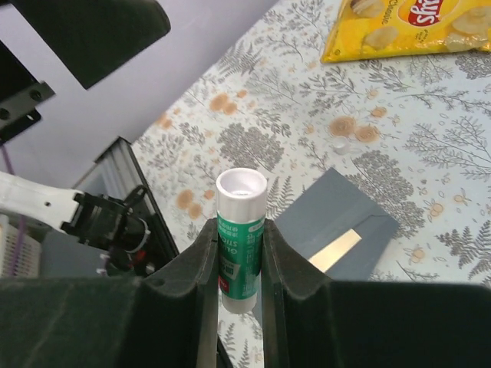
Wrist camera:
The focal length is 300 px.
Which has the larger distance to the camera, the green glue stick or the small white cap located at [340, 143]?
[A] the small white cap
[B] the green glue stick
[A] the small white cap
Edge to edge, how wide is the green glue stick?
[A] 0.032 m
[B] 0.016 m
[B] 0.016 m
